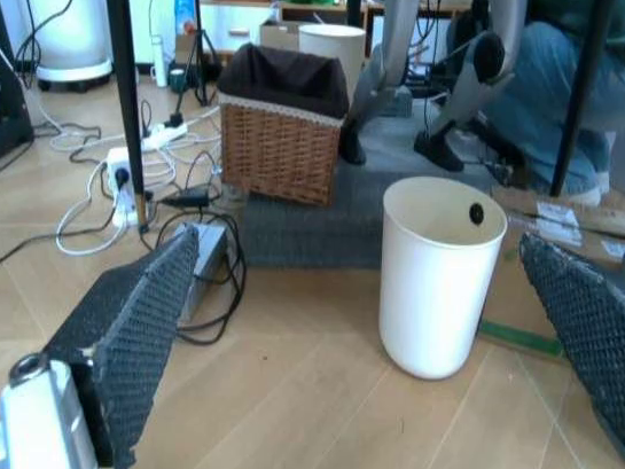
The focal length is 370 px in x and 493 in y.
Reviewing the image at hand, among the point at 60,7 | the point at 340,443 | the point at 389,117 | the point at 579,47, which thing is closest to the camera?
the point at 340,443

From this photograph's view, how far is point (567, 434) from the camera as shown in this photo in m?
0.67

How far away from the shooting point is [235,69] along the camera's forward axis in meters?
1.01

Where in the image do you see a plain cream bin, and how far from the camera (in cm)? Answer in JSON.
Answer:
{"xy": [437, 272], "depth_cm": 62.9}

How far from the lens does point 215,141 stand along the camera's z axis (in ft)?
5.56

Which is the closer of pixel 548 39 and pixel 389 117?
pixel 548 39

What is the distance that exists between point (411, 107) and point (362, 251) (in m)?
0.87

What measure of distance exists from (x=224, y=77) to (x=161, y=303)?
35.36 inches

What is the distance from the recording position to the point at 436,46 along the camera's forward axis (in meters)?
2.34

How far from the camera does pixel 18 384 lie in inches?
2.49

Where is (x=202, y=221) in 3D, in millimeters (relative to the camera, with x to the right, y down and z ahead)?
(-349, -30, 1187)

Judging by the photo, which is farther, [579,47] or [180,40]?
[180,40]

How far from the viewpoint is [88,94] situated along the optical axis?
85.15 inches

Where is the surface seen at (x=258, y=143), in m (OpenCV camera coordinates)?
(-0.137, -0.173, 0.951)

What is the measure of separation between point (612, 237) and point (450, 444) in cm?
48.0

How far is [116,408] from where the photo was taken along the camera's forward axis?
0.255 ft

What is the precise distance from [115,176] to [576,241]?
1.18 meters

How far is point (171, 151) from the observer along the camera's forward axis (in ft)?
5.19
